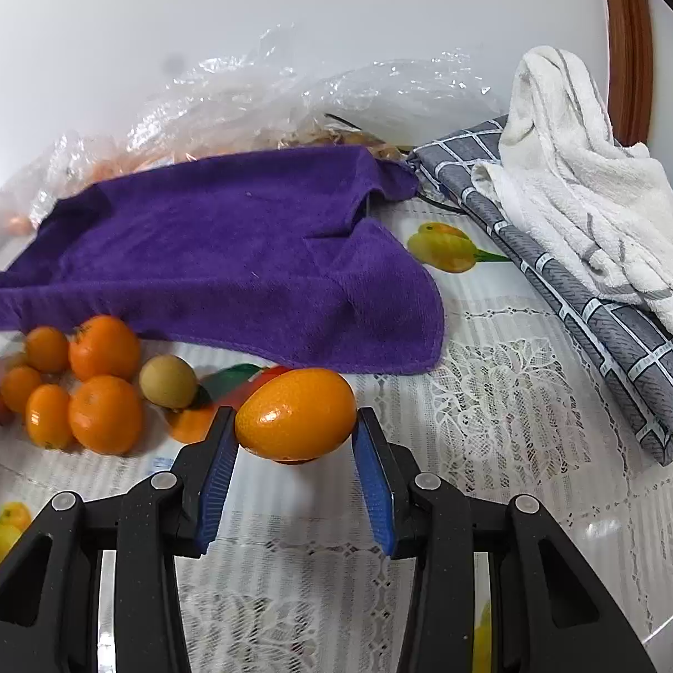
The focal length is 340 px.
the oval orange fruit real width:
0.040 m
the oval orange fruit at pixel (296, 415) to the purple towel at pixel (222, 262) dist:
0.160 m
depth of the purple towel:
0.233 m
